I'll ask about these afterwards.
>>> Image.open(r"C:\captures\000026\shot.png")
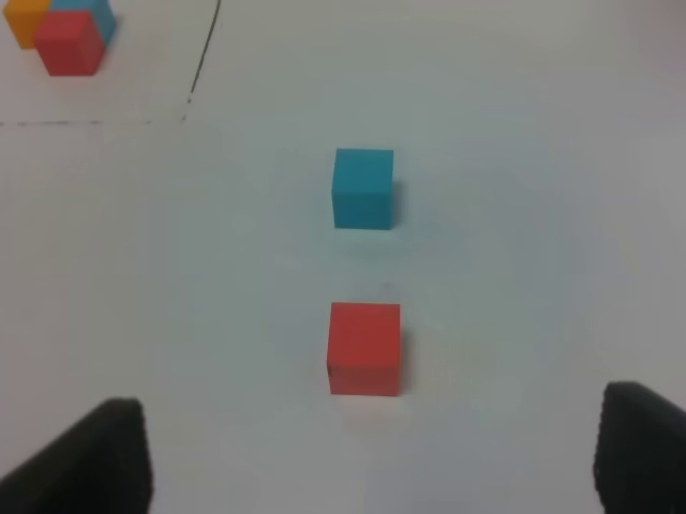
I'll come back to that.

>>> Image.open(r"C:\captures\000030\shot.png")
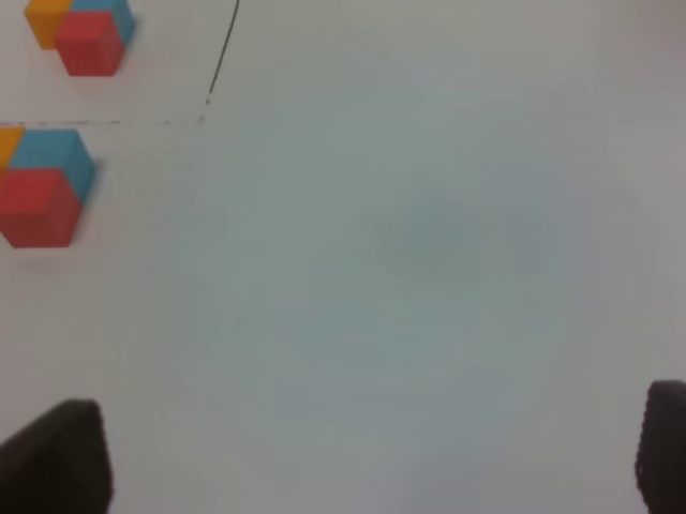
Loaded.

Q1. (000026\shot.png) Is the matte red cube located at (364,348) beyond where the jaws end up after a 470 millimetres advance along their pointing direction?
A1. No.

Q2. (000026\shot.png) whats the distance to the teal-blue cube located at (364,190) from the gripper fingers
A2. 319 millimetres.

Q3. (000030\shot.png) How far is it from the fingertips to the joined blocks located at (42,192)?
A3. 386 millimetres.

